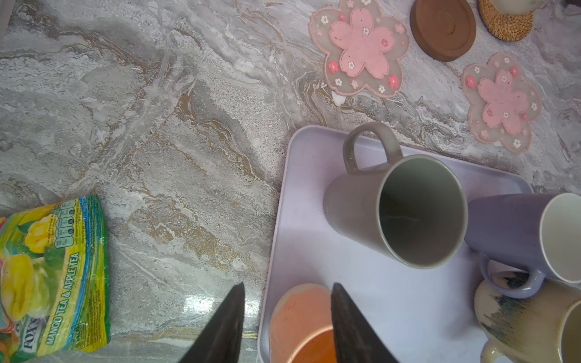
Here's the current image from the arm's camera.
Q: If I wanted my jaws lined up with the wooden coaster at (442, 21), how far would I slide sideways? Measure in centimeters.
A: Right 24.1 cm.
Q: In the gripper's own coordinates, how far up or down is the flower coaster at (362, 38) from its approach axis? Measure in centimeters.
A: Up 12.5 cm.
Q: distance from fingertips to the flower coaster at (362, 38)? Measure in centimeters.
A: 32.7 cm.
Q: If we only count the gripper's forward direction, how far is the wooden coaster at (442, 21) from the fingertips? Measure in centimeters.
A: 31.3 cm.
